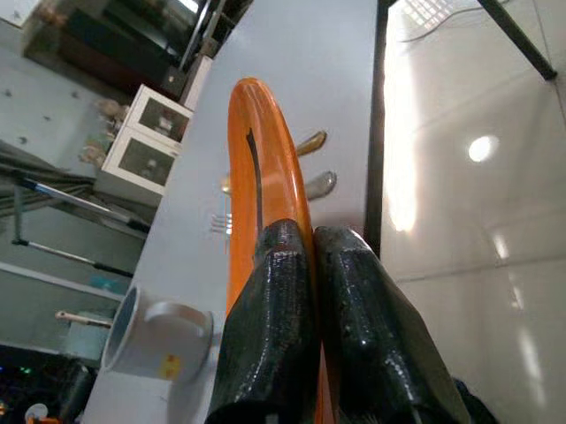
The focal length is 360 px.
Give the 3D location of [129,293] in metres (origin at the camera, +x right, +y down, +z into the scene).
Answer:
(-0.149, 0.084, 0.348)

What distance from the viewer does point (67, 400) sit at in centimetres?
70.9

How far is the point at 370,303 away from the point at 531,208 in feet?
3.004

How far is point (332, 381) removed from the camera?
0.218ft

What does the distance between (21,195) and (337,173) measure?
109.8 centimetres

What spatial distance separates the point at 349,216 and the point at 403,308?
166 mm

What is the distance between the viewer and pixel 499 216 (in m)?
0.848

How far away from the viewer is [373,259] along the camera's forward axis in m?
0.070

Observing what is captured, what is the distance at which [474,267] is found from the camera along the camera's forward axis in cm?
86.0

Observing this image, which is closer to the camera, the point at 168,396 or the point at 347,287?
the point at 347,287

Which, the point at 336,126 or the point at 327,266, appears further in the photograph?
the point at 336,126

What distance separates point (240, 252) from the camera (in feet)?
0.805

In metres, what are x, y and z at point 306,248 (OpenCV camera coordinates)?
(0.006, 0.010, 0.087)

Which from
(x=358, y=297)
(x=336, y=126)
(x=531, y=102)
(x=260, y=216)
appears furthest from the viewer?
(x=531, y=102)

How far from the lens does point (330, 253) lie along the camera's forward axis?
74 mm

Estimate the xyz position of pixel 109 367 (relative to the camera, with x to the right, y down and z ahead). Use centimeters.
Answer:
(-14.2, 13.1, 29.2)

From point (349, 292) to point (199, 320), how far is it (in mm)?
295

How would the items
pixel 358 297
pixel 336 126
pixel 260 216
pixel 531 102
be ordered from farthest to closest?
1. pixel 531 102
2. pixel 336 126
3. pixel 260 216
4. pixel 358 297

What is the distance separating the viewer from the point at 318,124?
307 millimetres

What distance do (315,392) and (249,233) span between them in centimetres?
16.9

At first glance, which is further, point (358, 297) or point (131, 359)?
point (131, 359)

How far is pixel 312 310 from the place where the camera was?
0.063 meters
